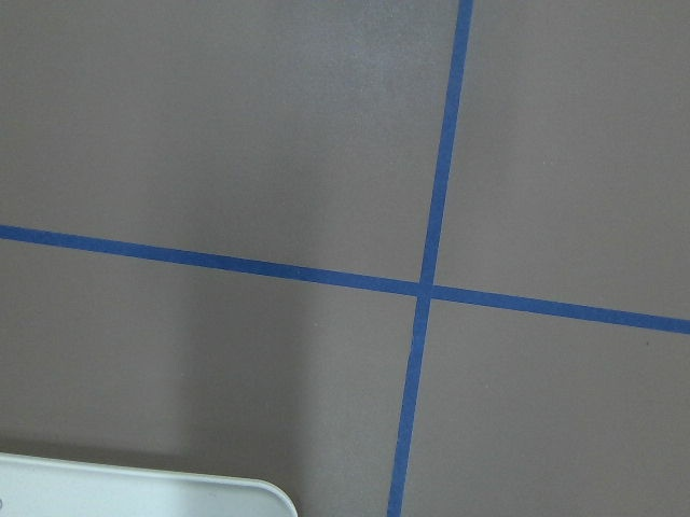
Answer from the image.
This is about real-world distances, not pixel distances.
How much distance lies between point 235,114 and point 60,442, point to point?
~27.1 cm.
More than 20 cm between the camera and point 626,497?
Yes.
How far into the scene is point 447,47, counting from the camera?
~36.1 cm.
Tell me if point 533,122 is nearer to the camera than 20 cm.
No.
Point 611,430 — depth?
~35.9 cm.
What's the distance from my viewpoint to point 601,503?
~36.0 cm.
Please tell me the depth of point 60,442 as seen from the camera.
~36.2 cm.
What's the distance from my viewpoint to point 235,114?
~36.2 cm.
